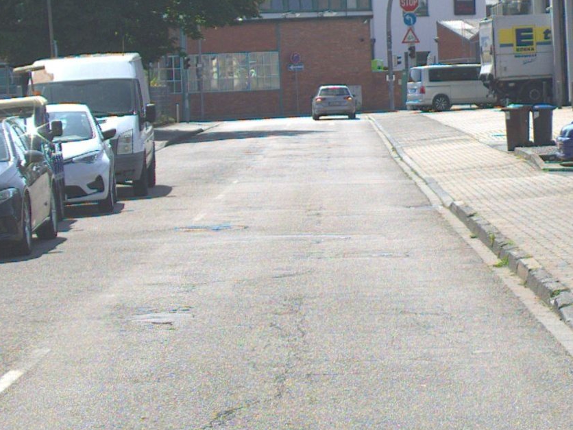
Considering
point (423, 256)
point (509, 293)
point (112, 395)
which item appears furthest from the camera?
point (423, 256)

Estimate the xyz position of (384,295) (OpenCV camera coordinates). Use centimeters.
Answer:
(72, 59, 1747)

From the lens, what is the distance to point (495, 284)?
18214mm

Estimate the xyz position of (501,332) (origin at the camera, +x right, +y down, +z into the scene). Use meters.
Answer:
(1.37, 0.75, 14.94)

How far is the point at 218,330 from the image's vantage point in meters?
15.2

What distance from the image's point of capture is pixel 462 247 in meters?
22.6

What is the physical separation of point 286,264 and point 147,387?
8304mm

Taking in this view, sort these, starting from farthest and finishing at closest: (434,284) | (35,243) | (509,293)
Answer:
(35,243)
(434,284)
(509,293)

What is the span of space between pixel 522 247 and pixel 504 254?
0.63 ft

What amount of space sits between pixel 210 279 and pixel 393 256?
8.94ft

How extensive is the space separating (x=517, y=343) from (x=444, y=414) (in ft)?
10.4

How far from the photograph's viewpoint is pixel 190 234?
25.3 meters

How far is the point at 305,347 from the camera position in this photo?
46.9 feet

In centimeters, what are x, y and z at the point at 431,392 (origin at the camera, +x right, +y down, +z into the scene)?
(74, 90, 1198)

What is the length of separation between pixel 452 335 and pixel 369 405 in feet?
10.8

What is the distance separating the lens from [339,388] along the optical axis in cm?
1220

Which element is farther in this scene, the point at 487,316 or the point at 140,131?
the point at 140,131

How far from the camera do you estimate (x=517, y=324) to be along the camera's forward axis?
15.3 m

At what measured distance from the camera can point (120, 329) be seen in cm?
1545

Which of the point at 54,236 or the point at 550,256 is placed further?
the point at 54,236

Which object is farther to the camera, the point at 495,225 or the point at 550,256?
the point at 495,225

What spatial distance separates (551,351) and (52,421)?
3740 millimetres

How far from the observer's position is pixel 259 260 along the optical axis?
2152 cm
